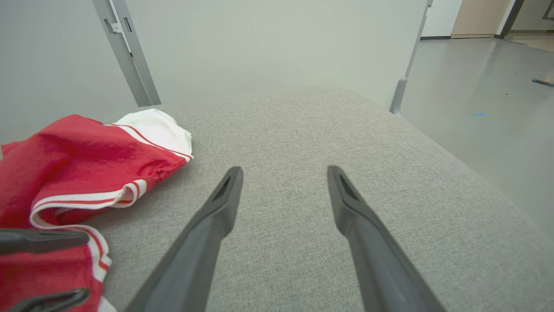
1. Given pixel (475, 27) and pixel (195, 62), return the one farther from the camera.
pixel (475, 27)
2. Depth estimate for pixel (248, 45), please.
I'd say 678 mm.
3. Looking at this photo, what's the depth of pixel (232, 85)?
738 mm.
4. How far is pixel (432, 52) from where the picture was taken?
Roughly 2297 mm.
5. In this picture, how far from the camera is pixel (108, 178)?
Looks like 197 mm.
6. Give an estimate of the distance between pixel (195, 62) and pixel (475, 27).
Roughly 3792 mm in a straight line.
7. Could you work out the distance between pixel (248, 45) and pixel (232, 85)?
Somewhere around 139 mm.
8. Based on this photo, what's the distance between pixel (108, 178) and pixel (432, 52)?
Straight line: 3044 mm.
